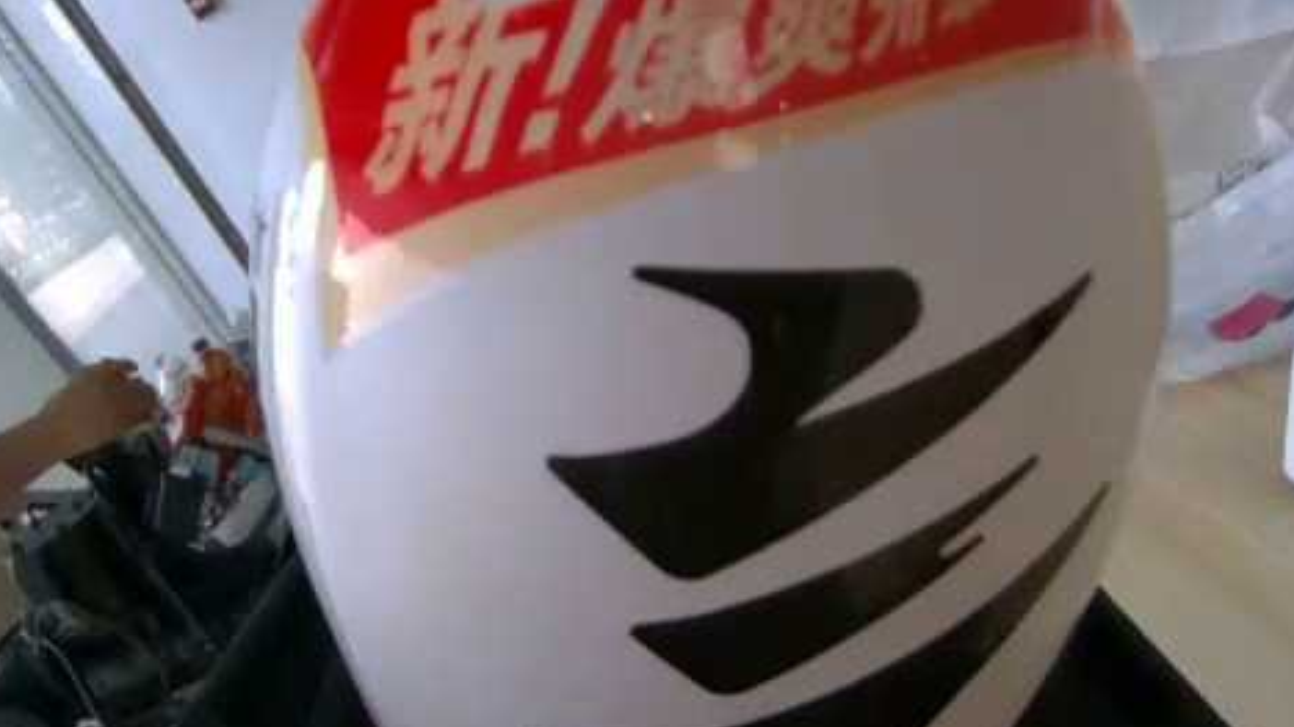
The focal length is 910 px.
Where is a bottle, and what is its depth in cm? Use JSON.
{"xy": [717, 247], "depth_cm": 5.3}
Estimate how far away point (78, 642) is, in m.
0.503
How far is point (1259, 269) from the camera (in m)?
0.342
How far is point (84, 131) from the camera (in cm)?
268.8
